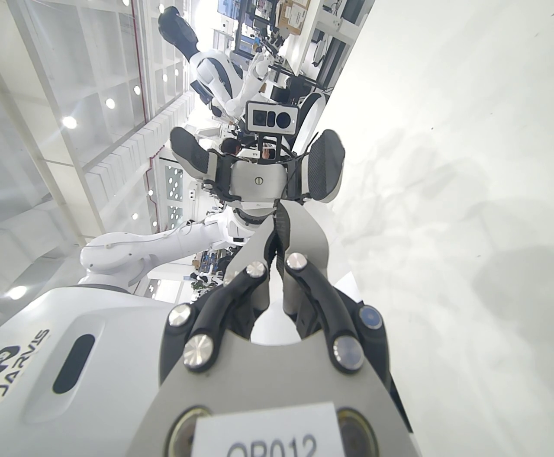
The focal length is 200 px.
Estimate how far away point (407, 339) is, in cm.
19.8
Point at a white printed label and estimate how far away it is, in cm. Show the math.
Position in the image: (306, 430)
Edges: (195, 429), (339, 429)
Span in pixels = 339 - 195 = 144 px
Physical span ≈ 3.3 cm
Depth = focal length × physical span / span in pixels = 200 × 3.3 / 144 = 4.6 cm
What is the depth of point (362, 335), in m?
0.07
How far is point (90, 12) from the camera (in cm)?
272.8
